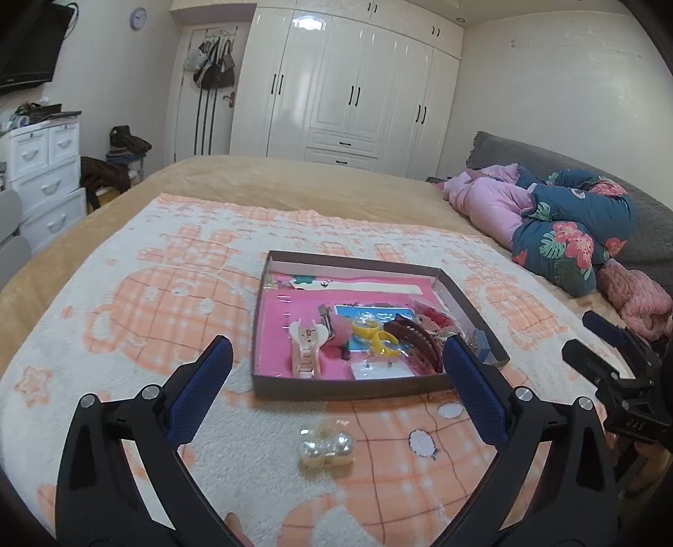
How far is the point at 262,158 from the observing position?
1.485 meters

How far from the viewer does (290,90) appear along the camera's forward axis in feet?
6.947

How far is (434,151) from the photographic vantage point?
2697 mm

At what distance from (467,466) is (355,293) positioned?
0.288 metres

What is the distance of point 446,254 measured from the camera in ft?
1.976

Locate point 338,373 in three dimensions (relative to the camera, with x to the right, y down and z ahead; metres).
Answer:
(0.003, 0.111, 0.258)

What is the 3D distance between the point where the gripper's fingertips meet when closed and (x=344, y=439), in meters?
0.098

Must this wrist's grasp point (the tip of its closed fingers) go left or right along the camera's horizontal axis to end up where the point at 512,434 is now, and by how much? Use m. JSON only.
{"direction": "right", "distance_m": 0.048}

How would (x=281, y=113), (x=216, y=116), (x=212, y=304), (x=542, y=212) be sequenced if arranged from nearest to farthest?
(x=212, y=304), (x=542, y=212), (x=281, y=113), (x=216, y=116)

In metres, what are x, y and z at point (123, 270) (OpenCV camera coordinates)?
(-0.331, 0.004, 0.302)

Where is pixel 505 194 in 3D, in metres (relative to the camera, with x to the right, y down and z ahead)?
(0.685, -0.299, 0.858)

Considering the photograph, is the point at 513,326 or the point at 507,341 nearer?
the point at 507,341

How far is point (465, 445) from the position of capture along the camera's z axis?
188 mm

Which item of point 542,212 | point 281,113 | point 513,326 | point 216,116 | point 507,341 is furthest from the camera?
point 216,116

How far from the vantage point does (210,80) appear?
216.9 centimetres

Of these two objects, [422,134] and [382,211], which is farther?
[422,134]

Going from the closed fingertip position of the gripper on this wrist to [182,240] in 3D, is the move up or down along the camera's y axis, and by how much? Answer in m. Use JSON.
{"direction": "up", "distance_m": 0.086}

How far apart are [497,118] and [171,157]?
3713 millimetres

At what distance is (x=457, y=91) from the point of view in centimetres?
228.3

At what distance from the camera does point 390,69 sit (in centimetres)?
213.2

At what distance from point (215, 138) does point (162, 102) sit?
34.69 inches

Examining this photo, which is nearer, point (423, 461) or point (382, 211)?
point (423, 461)

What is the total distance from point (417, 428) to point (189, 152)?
347.6cm

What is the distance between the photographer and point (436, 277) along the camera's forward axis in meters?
0.448

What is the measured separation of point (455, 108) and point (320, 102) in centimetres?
156.5

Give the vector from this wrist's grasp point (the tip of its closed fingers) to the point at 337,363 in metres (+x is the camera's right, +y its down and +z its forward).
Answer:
(0.001, 0.070, 0.140)

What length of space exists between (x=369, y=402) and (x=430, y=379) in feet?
0.214
